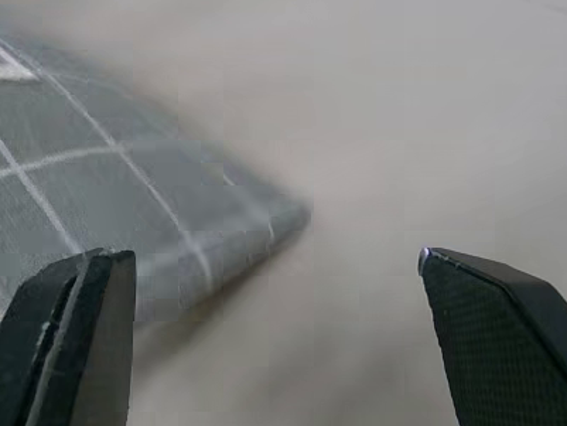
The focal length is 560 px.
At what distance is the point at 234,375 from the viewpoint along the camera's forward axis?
167 millimetres

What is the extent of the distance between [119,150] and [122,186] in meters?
0.02

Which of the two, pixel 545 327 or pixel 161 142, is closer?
pixel 545 327

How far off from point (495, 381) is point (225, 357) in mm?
104

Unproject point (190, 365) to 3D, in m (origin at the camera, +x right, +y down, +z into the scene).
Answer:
(-0.029, 0.047, 0.169)

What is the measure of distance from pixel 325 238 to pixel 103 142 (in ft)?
0.27

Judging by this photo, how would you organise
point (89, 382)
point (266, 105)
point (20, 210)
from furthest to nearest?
1. point (266, 105)
2. point (20, 210)
3. point (89, 382)

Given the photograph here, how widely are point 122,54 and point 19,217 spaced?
0.476 feet

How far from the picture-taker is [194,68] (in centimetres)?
24.8

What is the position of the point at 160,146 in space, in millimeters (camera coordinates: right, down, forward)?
(-45, -24, 201)

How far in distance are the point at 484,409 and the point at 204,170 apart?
13.8 centimetres

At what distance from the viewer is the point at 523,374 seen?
0.242 ft

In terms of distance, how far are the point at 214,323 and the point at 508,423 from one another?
0.11m

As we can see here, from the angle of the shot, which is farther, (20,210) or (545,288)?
(20,210)

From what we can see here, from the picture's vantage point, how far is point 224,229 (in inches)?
7.08

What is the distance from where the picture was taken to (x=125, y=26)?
265 millimetres

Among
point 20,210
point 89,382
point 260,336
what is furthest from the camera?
point 260,336

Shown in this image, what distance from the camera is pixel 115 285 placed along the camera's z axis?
0.259 feet

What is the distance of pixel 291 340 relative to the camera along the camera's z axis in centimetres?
17.3

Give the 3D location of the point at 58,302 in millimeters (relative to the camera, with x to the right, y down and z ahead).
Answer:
(-29, 11, 69)

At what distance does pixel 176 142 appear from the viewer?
210mm

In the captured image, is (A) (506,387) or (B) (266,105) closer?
(A) (506,387)

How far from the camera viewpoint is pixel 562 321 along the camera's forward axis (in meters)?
0.07
